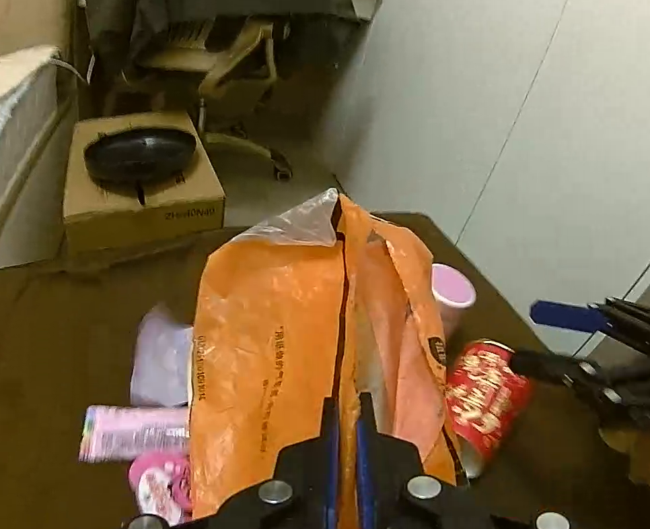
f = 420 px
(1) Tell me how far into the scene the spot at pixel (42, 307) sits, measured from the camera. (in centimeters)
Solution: 25.8 cm.
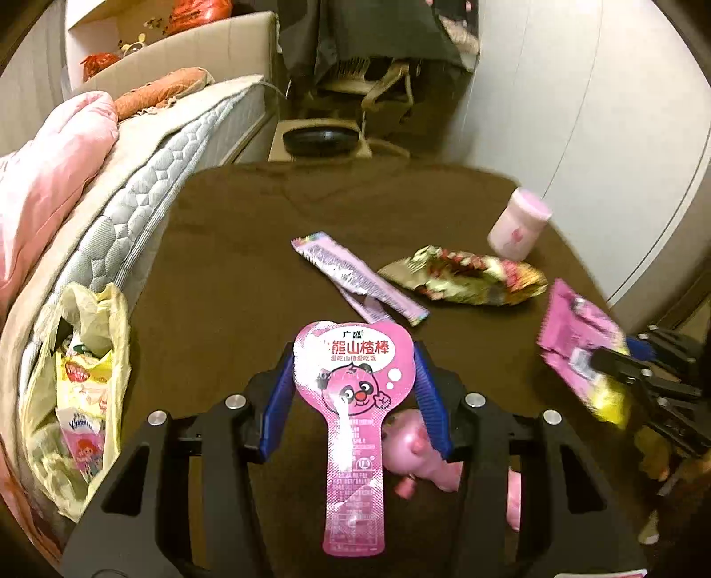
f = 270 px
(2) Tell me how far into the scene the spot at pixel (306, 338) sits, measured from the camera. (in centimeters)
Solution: 11.2 cm.
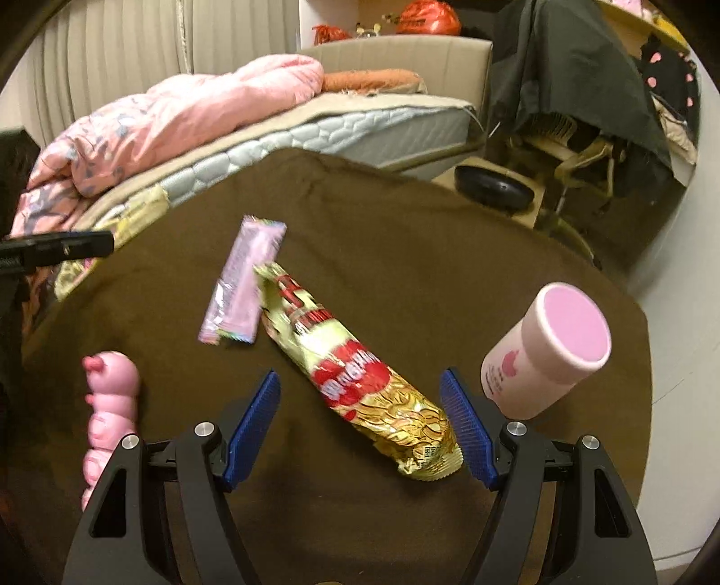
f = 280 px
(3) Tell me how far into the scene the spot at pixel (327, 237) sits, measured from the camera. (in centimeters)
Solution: 22.5 cm.
